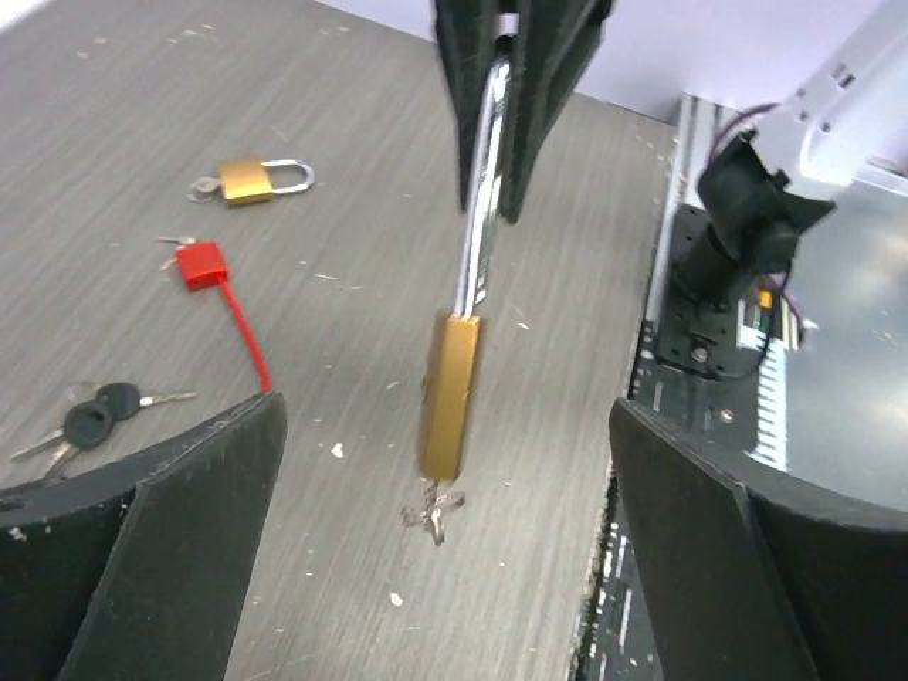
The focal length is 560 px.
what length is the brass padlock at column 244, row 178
0.084m

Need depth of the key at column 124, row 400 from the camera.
0.381m

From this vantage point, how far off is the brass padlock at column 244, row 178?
0.493m

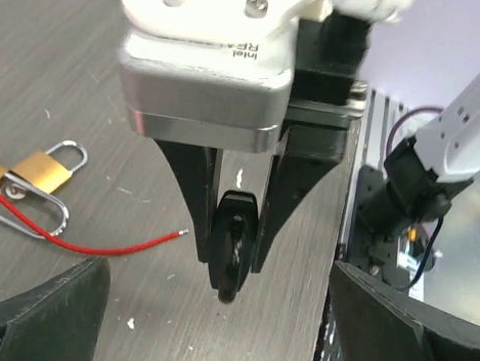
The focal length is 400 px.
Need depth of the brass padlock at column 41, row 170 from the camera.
0.420m

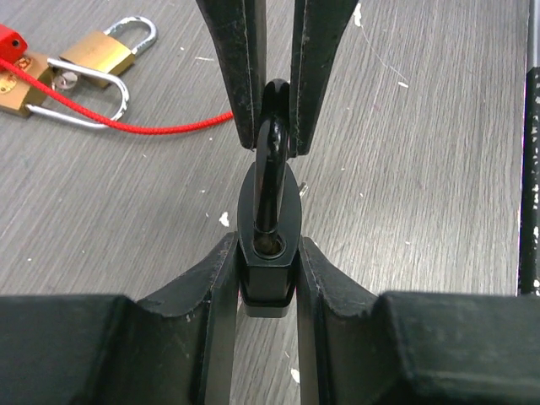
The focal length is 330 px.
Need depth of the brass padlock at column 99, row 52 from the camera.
0.270m

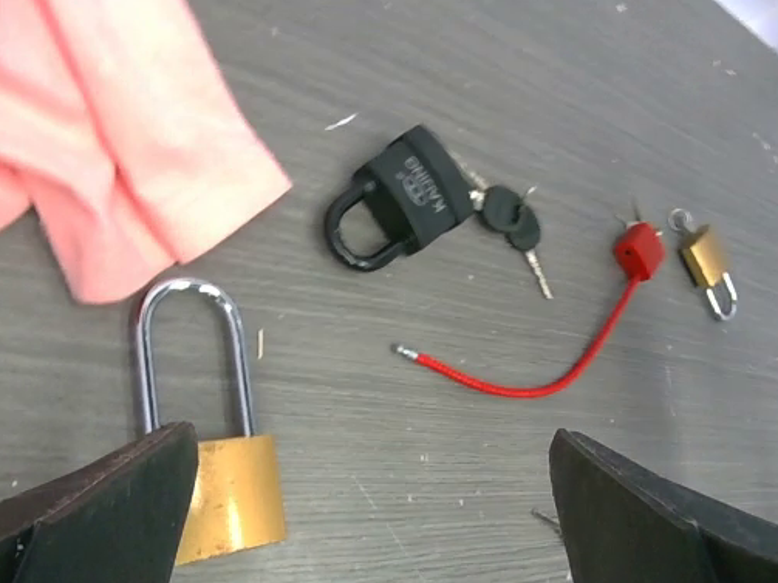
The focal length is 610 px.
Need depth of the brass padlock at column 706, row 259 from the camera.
0.504m

